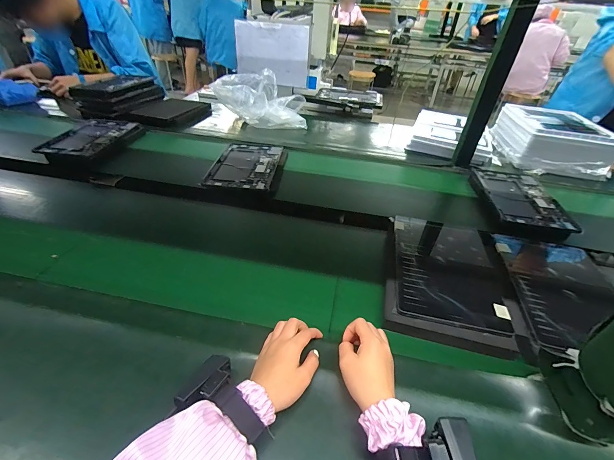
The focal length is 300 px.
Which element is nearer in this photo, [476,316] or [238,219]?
[476,316]

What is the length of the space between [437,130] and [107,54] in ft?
4.347

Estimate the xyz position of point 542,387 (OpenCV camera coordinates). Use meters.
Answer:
(0.307, 0.205, 0.390)

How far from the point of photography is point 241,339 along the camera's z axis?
1.426 feet

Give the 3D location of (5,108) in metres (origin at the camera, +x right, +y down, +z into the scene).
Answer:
(-1.214, -0.489, 1.207)

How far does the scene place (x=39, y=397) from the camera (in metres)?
0.367

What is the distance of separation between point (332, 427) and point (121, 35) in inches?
59.51

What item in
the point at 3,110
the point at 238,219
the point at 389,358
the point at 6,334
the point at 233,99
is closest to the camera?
the point at 389,358

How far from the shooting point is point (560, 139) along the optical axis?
0.838 meters

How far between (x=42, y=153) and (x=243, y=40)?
0.754 m

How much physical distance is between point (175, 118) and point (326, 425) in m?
1.068

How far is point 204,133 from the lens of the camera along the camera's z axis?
1.030 meters

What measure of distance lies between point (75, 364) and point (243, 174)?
1.776 ft

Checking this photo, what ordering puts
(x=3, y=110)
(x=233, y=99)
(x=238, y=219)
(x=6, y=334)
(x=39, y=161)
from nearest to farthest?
(x=6, y=334), (x=238, y=219), (x=39, y=161), (x=233, y=99), (x=3, y=110)

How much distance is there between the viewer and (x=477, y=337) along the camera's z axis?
1.438ft

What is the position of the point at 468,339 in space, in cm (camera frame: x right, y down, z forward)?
(23.8, 16.0, 44.0)

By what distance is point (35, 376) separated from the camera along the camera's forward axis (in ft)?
1.265

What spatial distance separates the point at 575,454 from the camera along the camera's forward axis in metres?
0.348

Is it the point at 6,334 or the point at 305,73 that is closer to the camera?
the point at 6,334

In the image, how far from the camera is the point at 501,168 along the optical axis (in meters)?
0.933

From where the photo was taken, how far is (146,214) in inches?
31.19

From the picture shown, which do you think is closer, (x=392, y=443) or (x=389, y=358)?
(x=392, y=443)

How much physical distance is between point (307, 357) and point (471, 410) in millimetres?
214
